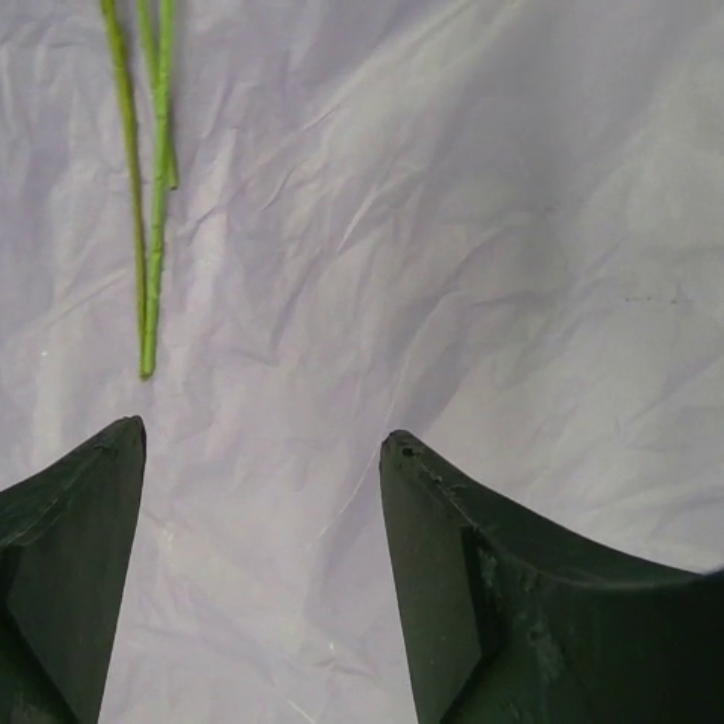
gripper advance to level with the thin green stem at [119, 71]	20.9 centimetres.
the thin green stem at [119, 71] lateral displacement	6.7 centimetres left.
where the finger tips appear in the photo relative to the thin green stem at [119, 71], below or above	Below.
